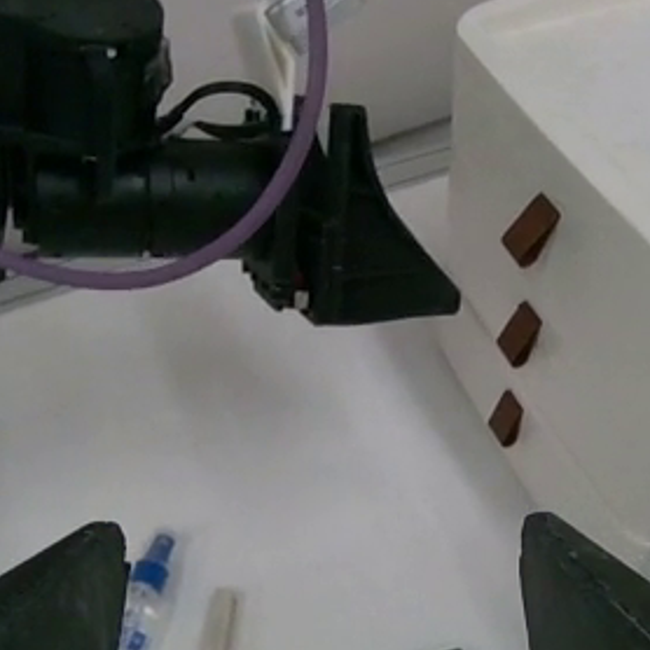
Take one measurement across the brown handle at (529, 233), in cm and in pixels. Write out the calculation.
Actual size ≈ 3.1 cm
Edges: (510, 254), (554, 209)
Size in the image = √((554 − 510)² + (254 − 209)²) = 63 px
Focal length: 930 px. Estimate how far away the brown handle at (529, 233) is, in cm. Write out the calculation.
Distance = focal length × actual size / size in the image = 930 × 3.1 / 63 = 45.8 cm
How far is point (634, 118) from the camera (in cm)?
46.6
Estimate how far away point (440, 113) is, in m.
0.980
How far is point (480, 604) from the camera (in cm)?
56.9
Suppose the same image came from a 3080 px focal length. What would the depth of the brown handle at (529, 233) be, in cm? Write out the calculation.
Distance = focal length × actual size / size in the image = 3080 × 3.1 / 63 = 151.6 cm
